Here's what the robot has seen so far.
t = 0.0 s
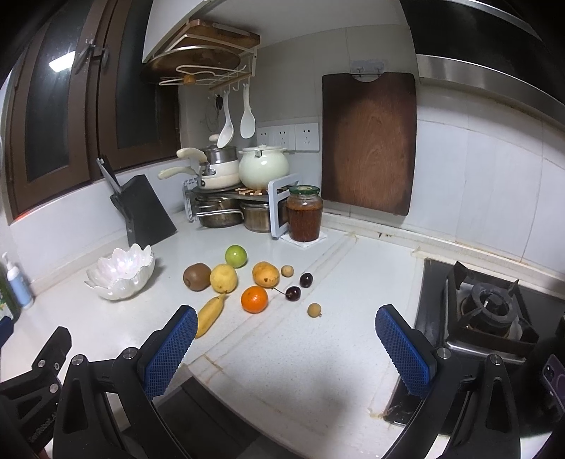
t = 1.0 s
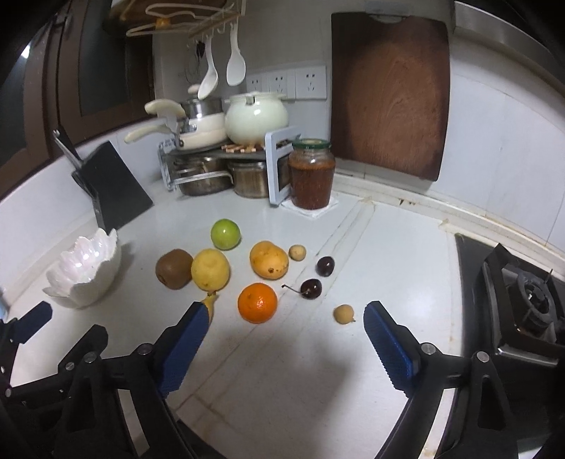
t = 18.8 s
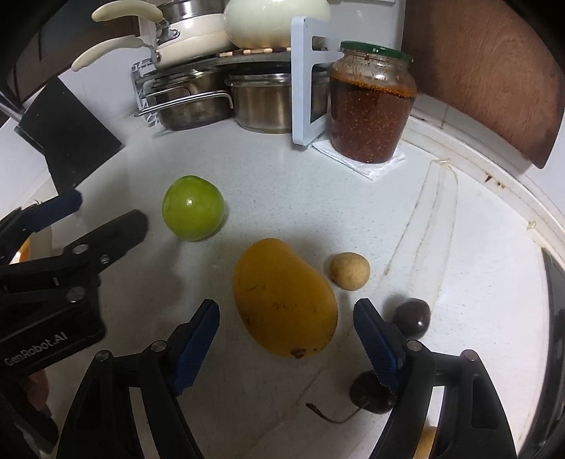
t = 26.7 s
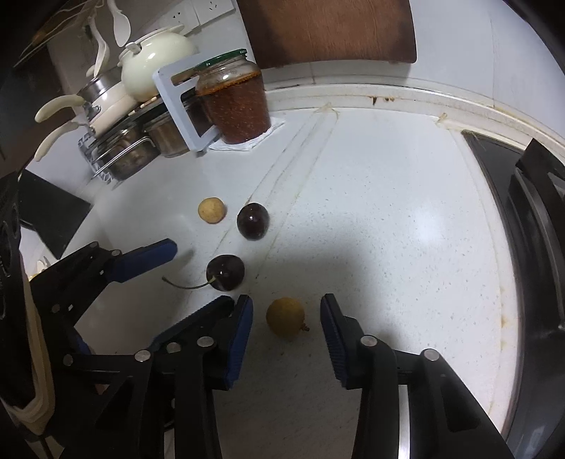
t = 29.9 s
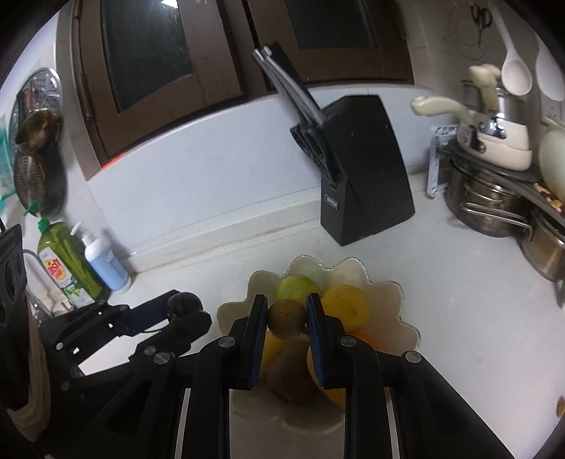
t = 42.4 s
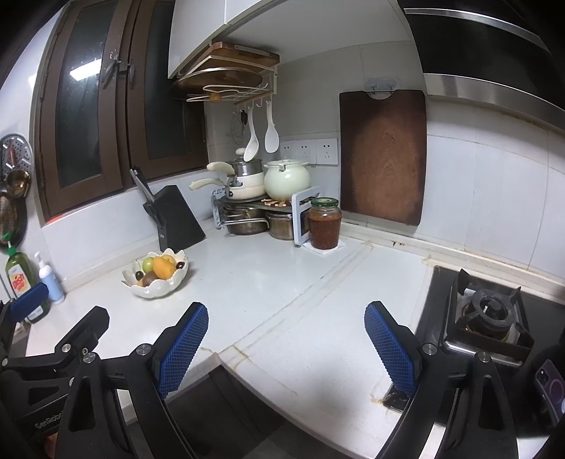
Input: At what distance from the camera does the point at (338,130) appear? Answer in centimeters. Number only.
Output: 62.2
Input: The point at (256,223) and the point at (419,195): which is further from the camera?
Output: point at (256,223)
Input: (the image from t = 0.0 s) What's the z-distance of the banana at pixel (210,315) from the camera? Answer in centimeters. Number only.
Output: 33.6
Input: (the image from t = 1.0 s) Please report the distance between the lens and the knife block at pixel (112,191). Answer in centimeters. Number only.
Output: 40.9
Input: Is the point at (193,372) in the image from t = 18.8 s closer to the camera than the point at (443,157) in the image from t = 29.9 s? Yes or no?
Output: yes
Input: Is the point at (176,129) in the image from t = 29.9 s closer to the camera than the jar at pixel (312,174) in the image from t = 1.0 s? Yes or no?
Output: yes
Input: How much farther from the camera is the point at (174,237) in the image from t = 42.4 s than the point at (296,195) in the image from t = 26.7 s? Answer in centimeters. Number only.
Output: 48.2
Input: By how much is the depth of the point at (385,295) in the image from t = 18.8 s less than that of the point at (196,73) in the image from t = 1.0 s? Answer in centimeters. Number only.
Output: 33.1
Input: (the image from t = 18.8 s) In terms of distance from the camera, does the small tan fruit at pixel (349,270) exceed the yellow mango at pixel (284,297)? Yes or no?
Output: yes
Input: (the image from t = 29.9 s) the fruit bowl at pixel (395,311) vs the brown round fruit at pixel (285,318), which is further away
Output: fruit bowl
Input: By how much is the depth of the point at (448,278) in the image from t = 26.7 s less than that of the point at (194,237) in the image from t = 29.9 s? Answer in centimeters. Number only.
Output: 29.3
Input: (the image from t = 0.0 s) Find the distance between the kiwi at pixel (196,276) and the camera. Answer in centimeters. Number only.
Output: 40.8
